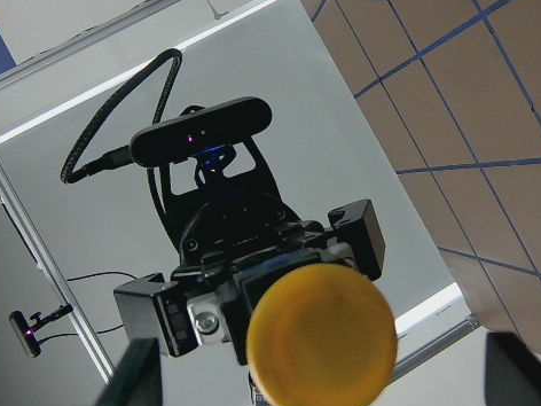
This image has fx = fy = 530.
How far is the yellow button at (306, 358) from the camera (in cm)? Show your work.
Real size ≈ 4.6 cm
Opposite edges: (268, 397), (377, 289)
Size in the image = √((377 − 268)² + (397 − 289)²) = 153 px
Depth = focal length × real size / size in the image = 530 × 4.6 / 153 = 15.9 cm
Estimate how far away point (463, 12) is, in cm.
80.7
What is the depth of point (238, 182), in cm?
30.8
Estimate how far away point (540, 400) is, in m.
0.110
